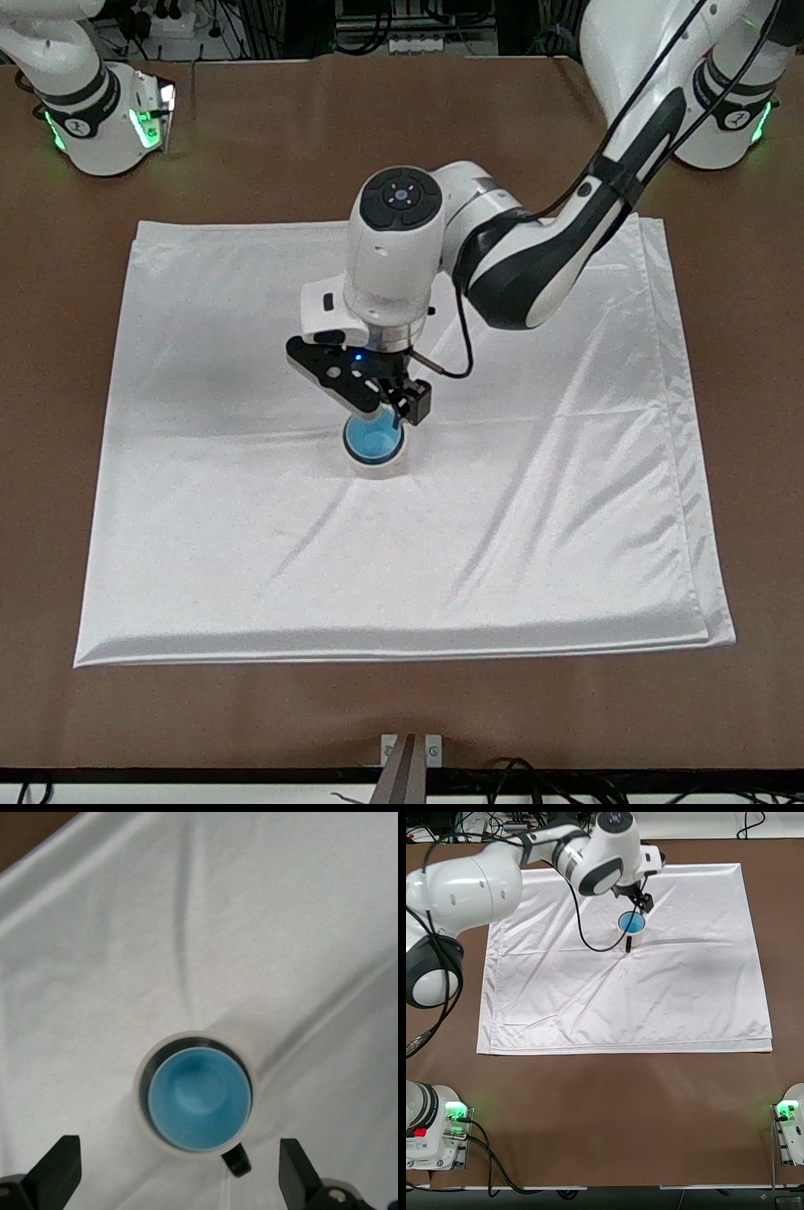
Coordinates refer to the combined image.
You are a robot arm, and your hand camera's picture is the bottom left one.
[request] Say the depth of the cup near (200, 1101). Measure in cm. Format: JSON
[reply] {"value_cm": 26.9}
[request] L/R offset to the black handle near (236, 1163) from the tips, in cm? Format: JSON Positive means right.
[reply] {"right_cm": 3.7}
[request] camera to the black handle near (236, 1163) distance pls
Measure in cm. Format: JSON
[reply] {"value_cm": 26.3}
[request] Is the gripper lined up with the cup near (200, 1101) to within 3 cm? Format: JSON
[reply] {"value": true}
